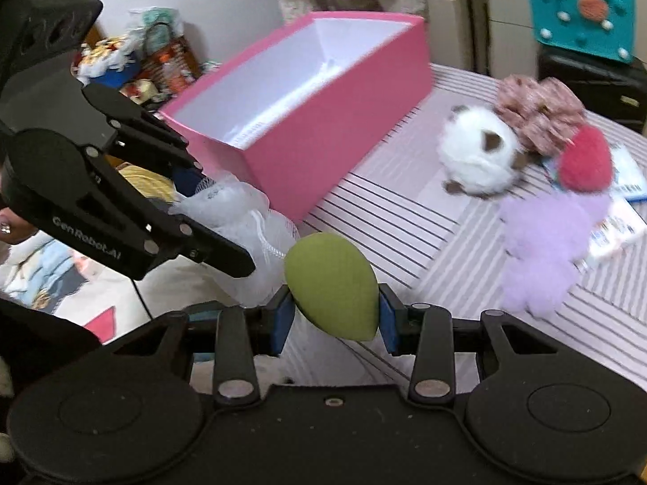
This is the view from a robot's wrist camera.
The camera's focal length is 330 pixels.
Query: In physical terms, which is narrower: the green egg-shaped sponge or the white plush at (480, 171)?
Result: the green egg-shaped sponge
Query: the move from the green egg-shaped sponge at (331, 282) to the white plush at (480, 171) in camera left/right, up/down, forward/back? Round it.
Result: right 12 cm, up 6 cm, forward 12 cm
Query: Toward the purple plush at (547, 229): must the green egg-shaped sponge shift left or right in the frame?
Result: right
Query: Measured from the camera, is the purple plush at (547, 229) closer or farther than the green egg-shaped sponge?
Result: farther
